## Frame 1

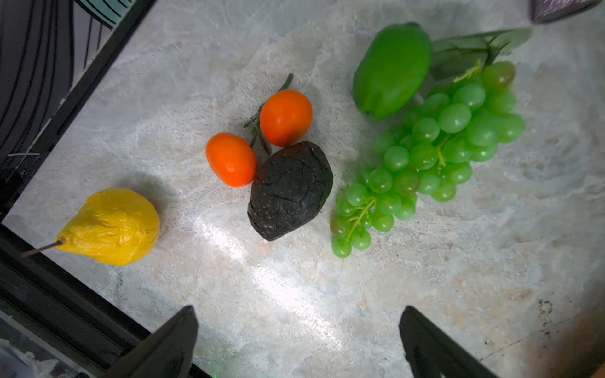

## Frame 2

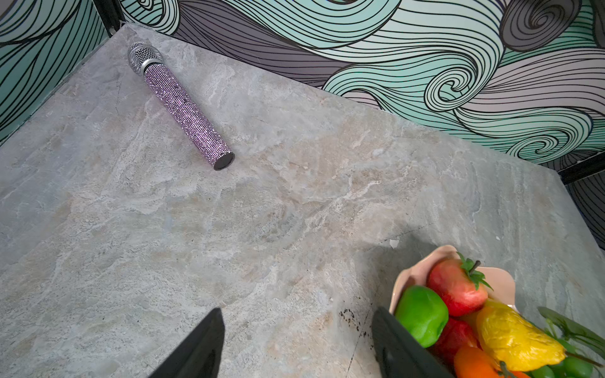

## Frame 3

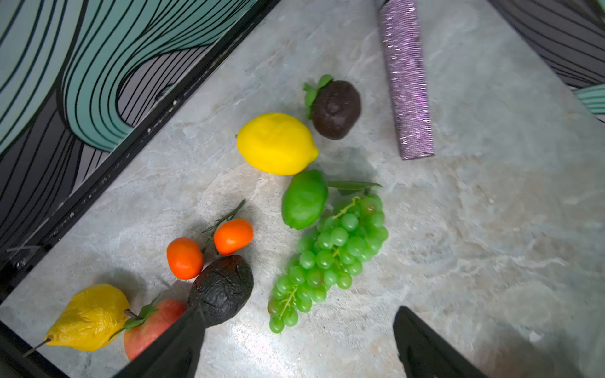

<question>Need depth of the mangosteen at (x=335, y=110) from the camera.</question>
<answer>22.6 cm</answer>
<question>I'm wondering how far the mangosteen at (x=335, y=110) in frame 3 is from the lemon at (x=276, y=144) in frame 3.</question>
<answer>7.4 cm</answer>
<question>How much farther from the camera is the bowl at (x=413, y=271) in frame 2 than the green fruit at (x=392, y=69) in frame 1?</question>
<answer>13.0 cm</answer>
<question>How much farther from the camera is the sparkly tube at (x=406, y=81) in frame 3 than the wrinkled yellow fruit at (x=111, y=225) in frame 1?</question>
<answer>10.7 cm</answer>
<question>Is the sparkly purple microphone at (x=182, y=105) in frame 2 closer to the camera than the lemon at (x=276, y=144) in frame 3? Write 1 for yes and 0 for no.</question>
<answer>0</answer>
